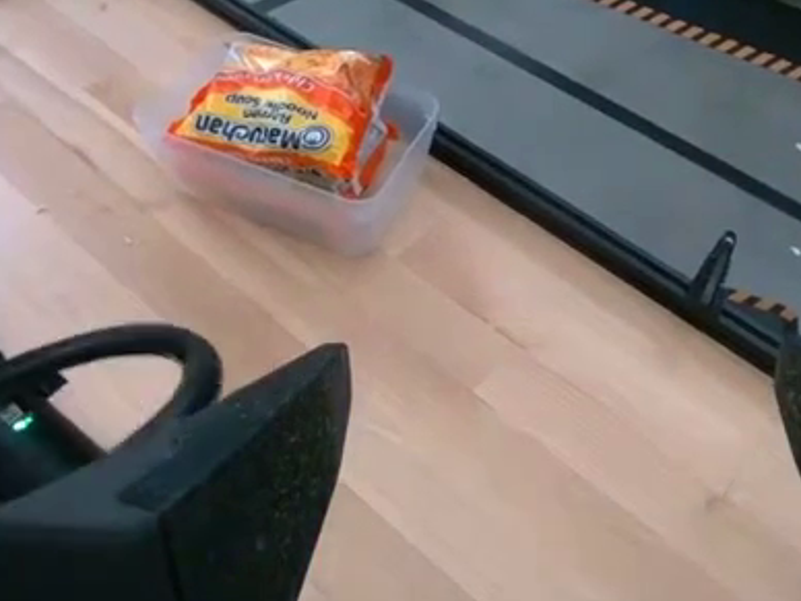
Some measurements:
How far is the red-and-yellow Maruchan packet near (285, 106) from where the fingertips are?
0.396 m
